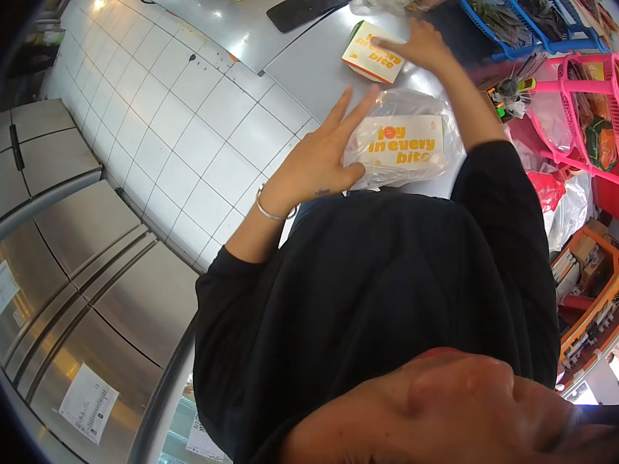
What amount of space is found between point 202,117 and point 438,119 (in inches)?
55.06

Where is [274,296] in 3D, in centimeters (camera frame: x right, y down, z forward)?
(-3.2, 5.6, 20.2)

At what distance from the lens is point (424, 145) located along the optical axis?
400 millimetres

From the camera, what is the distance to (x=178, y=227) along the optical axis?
1.614 meters

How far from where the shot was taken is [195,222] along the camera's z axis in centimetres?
157.1

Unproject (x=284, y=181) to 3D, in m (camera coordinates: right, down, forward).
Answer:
(-0.028, -0.056, 0.260)

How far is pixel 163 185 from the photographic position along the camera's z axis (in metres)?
1.507

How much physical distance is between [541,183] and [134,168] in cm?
230.4

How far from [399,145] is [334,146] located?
21.6 centimetres

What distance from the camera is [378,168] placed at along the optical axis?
0.334 metres

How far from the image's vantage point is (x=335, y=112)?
0.281m

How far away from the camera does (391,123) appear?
393 millimetres

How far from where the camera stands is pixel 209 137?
4.396 feet

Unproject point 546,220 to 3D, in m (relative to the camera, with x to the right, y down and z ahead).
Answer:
(0.733, -0.037, 0.459)

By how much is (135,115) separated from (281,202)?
1925 mm

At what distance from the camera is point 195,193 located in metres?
1.510
